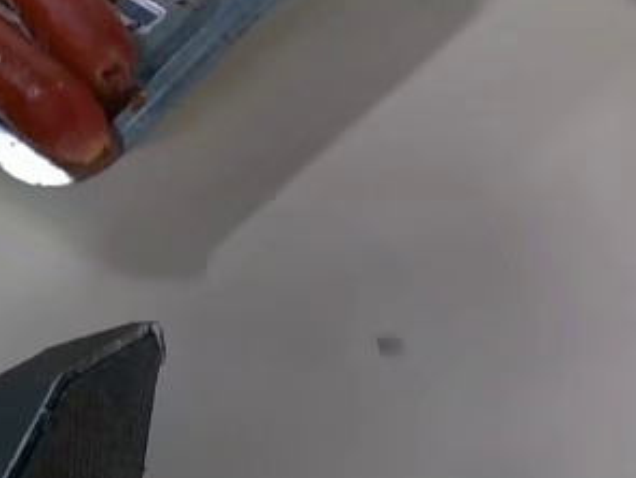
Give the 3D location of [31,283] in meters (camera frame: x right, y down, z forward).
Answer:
(-0.066, 0.010, 0.197)

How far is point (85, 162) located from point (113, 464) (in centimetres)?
10.9

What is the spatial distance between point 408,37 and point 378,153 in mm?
44

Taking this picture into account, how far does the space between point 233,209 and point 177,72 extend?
0.037 metres

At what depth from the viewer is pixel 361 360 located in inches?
7.44

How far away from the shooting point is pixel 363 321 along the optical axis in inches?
7.73

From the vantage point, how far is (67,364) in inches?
3.14

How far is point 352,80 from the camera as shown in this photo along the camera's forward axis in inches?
9.51

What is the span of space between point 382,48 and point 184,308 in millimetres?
102

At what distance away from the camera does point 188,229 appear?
20.9 centimetres

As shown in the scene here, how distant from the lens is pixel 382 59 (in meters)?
0.247

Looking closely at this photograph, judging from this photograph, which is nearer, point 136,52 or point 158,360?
point 158,360

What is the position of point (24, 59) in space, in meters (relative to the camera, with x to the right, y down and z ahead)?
(-0.060, -0.037, 0.179)

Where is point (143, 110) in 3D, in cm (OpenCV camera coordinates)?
(-3.8, -2.8, 19.1)

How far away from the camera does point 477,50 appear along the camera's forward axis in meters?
0.251

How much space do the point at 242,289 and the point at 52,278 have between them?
0.044 meters

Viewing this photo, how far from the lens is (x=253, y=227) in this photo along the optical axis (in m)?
0.211

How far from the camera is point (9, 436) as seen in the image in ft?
0.224

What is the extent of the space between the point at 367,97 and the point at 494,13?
0.170 feet
